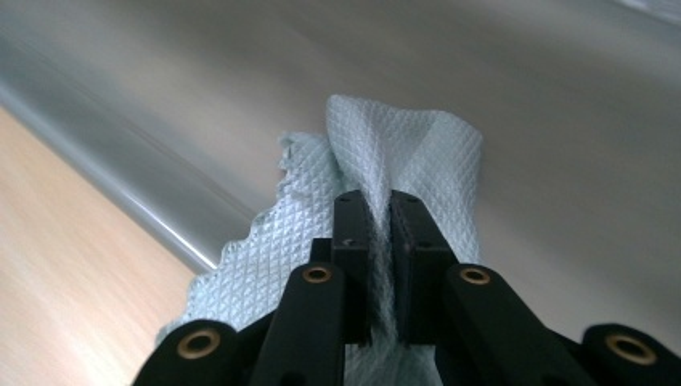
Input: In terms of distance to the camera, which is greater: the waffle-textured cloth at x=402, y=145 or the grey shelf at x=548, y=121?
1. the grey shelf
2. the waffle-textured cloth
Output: 1
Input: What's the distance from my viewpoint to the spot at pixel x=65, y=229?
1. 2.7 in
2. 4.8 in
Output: 2
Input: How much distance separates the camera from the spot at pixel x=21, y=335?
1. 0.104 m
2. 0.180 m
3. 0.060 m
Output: 1
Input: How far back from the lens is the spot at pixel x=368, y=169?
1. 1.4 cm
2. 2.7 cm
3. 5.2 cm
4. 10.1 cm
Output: 4
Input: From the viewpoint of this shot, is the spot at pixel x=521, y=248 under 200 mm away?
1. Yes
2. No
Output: 1
